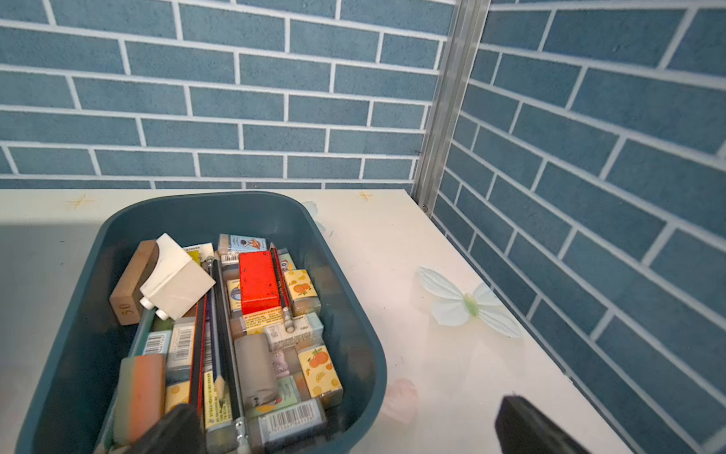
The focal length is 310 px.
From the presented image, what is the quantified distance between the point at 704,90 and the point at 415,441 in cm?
30.2

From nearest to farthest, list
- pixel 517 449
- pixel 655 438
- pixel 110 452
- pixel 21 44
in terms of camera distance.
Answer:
pixel 517 449 → pixel 110 452 → pixel 655 438 → pixel 21 44

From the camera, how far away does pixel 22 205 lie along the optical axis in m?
0.36

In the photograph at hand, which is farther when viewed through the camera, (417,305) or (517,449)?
(417,305)

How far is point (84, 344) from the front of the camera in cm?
16.8

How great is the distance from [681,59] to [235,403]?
1.261 ft

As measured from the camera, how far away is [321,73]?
43.3cm

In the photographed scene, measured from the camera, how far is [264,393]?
18.4 centimetres

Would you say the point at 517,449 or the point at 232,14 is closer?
the point at 517,449

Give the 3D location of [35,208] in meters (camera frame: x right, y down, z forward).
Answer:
(-0.402, -0.021, 0.355)

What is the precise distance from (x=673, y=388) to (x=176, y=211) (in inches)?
17.23

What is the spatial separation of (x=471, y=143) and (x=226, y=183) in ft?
1.24

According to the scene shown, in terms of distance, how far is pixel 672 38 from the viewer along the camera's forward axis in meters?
0.26

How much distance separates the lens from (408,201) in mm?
517

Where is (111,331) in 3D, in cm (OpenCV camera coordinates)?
(-17.5, 6.8, 20.3)

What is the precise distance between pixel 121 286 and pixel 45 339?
0.07 m

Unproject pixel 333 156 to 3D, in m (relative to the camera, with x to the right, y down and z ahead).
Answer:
(-0.048, -0.104, 0.498)

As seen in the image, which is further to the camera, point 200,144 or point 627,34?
point 200,144

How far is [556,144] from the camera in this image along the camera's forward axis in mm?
355

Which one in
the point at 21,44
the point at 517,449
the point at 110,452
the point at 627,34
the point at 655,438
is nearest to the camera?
the point at 517,449

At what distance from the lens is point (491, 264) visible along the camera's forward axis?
0.45 m

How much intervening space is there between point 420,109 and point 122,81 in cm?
41.4

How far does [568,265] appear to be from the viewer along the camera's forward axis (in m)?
0.34
